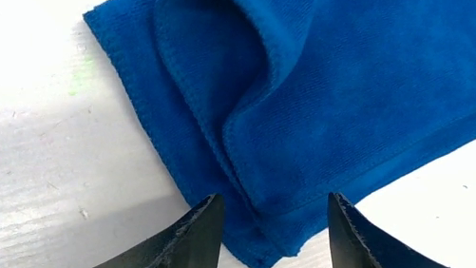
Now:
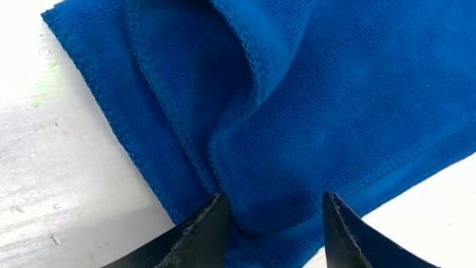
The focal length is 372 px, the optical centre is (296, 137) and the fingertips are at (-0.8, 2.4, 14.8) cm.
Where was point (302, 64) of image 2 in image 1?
[304, 64]
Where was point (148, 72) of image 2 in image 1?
[170, 65]
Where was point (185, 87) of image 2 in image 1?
[202, 78]
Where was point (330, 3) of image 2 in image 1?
[329, 11]
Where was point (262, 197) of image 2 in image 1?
[269, 181]
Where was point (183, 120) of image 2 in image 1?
[202, 106]
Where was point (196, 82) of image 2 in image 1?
[211, 74]
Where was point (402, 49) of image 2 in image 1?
[392, 53]
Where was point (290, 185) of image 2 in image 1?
[293, 171]
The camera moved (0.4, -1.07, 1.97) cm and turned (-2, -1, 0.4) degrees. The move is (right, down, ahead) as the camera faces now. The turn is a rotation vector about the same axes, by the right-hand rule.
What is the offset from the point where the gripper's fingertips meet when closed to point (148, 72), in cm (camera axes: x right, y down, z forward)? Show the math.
In image 1: (170, 65)
Lens distortion: small
With the camera's turn undone = (170, 65) rotated by (2, 1, -0.4) degrees = (176, 53)
Disparity in x = 176 - 148 = 28 px
Pixels from centre = 176 - 296 = -120 px
Depth = (focal length * move right - pixels from centre * move ahead) / disparity = (372 * 0.4 - (-120) * 1.97) / 28 = (148.8 - (-236.4)) / 28 = 385.2 / 28 = 13.8 cm
Right of the camera = (x - centre x) * depth / focal length = (148 - 296) * 13.8 / 372 = -5.5 cm
Down from the camera = (y - centre y) * depth / focal length = (72 - 137) * 13.8 / 372 = -2.4 cm
Offset = (right, down, depth) - fingertips = (-5.5, -2.4, 13.8) - (-0.8, 2.4, 14.8) = (-4.7, -4.8, -1.0) cm
Between the fingers? no
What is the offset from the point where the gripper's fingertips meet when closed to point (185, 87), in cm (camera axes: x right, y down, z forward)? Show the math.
In image 1: (202, 78)
Lens distortion: small
With the camera's turn undone = (202, 78) rotated by (2, 1, -0.4) degrees = (208, 66)
Disparity in x = 208 - 185 = 23 px
Pixels from centre = 208 - 296 = -88 px
Depth = (focal length * move right - pixels from centre * move ahead) / disparity = (372 * 0.4 - (-88) * 1.97) / 23 = (148.8 - (-173.36)) / 23 = 322.16 / 23 = 14.0 cm
Right of the camera = (x - centre x) * depth / focal length = (185 - 296) * 14.0 / 372 = -4.2 cm
Down from the camera = (y - centre y) * depth / focal length = (87 - 137) * 14.0 / 372 = -1.9 cm
Offset = (right, down, depth) - fingertips = (-4.2, -1.9, 14.0) - (-0.8, 2.4, 14.8) = (-3.4, -4.3, -0.8) cm
Between the fingers? no
